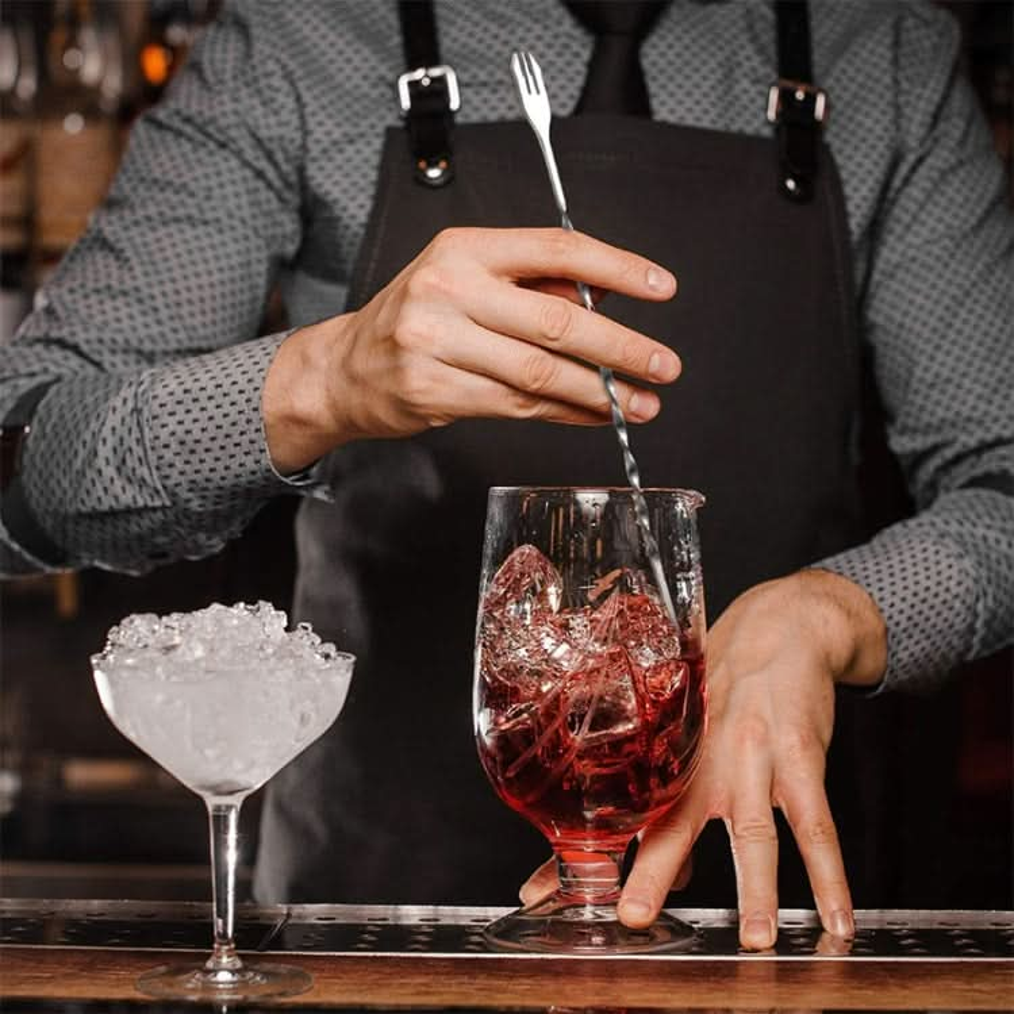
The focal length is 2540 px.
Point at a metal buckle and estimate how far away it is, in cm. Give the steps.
Location: (425, 83)
Edges: (398, 88), (457, 83)
Span in pixels = √((457 - 398)² + (88 - 83)²) = 59 px
Real span ≈ 3.3 cm
Depth = focal length × real span / span in pixels = 2540 × 3.3 / 59 = 142.1 cm
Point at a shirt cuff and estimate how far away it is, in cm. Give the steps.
Location: (216, 429)
Edges: (204, 354), (229, 507)
Span in pixels = √((229 - 204)² + (507 - 354)²) = 155 px
Real span ≈ 7.4 cm
Depth = focal length × real span / span in pixels = 2540 × 7.4 / 155 = 121.3 cm
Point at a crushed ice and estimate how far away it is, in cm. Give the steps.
Location: (215, 642)
Edges: (107, 642), (329, 642)
Span in pixels = 329 - 107 = 222 px
Real span ≈ 8.2 cm
Depth = focal length × real span / span in pixels = 2540 × 8.2 / 222 = 93.8 cm
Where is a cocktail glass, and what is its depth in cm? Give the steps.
Location: (587, 691)
Edges: (587, 951), (591, 492)
Span in pixels = √((591 - 587)² + (951 - 492)²) = 459 px
Real span ≈ 17.8 cm
Depth = focal length × real span / span in pixels = 2540 × 17.8 / 459 = 98.5 cm
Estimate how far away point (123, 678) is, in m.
0.936
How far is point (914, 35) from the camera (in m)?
1.521
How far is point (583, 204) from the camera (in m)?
1.413
